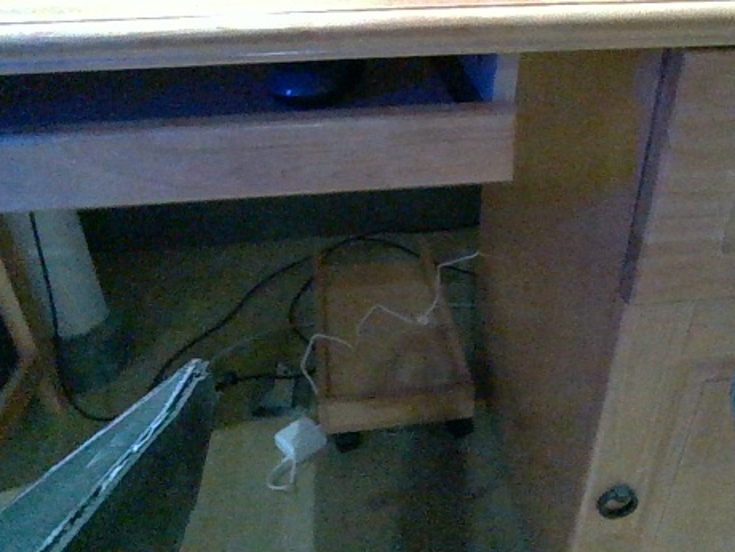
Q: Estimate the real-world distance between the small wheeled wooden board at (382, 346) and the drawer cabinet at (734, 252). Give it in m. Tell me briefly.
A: approx 0.711 meters
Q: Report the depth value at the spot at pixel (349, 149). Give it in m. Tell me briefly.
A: 0.374 meters.
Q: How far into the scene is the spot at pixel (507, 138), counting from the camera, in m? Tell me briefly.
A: Roughly 0.379 meters.
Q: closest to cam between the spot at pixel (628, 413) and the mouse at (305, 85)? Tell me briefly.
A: The mouse at (305, 85), by the look of it.
